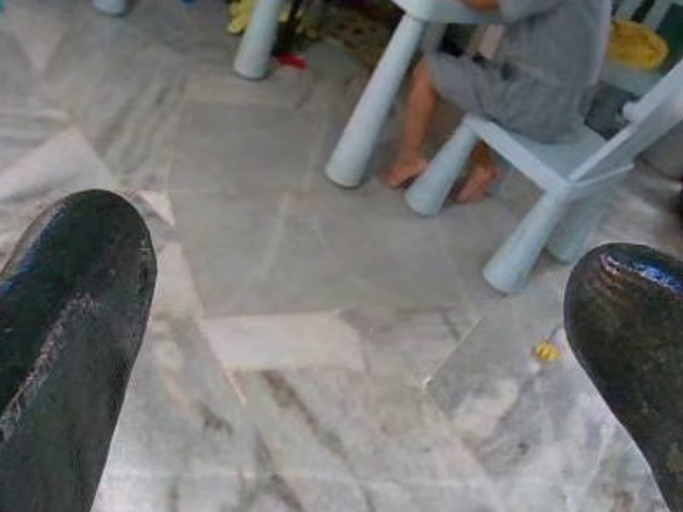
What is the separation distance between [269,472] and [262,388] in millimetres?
134

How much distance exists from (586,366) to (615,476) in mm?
1267

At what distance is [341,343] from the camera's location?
1208 millimetres

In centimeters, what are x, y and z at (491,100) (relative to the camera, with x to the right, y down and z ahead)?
(28.9, -29.8, 136.4)

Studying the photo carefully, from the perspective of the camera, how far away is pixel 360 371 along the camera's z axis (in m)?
1.18

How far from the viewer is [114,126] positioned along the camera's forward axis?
1.37 metres

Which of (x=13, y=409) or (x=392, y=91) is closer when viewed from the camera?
(x=13, y=409)

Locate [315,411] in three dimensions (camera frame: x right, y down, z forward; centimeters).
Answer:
(-4.0, 23.7, 109.4)

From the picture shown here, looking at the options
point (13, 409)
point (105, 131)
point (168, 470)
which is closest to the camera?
point (13, 409)

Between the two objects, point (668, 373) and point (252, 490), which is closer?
point (668, 373)

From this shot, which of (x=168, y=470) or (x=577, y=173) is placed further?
(x=577, y=173)

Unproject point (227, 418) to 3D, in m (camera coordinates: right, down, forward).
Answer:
(-0.163, 0.234, 1.031)

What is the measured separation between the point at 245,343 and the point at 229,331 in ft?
0.11

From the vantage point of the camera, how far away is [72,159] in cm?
126.6

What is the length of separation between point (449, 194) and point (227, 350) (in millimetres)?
732

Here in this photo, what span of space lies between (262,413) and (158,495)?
19.7 centimetres

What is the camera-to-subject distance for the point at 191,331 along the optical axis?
1.11m

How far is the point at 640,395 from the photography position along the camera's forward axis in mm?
89

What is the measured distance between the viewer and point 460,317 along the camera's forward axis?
1366mm

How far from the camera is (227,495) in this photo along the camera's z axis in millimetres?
954

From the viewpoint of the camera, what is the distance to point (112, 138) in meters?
1.35

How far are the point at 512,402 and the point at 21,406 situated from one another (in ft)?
4.16

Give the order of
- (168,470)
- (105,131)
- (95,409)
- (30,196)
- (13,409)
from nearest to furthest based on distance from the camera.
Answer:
(13,409), (95,409), (168,470), (30,196), (105,131)
